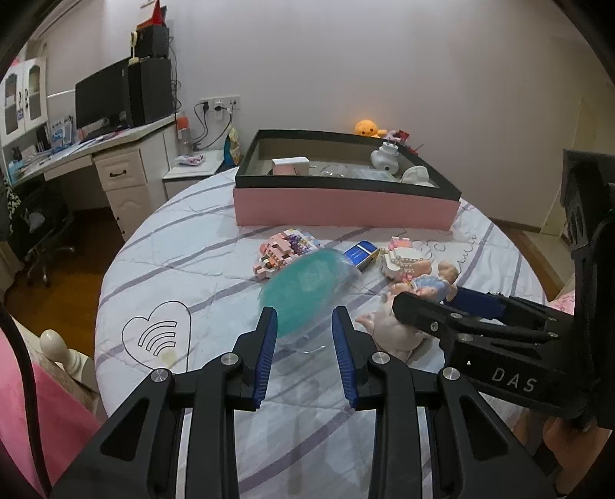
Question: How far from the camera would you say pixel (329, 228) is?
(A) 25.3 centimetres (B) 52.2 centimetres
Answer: (A) 25.3 centimetres

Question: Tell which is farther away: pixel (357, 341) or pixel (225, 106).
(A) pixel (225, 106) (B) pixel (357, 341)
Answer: (A) pixel (225, 106)

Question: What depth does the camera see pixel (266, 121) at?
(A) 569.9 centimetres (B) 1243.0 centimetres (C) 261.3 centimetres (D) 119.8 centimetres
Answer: (D) 119.8 centimetres

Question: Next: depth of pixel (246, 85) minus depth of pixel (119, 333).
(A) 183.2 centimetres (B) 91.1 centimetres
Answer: (B) 91.1 centimetres

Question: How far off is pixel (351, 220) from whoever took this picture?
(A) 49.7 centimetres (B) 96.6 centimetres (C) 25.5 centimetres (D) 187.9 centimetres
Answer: (C) 25.5 centimetres

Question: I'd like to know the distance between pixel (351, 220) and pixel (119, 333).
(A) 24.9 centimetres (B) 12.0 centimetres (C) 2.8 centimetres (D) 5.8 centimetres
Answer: (A) 24.9 centimetres

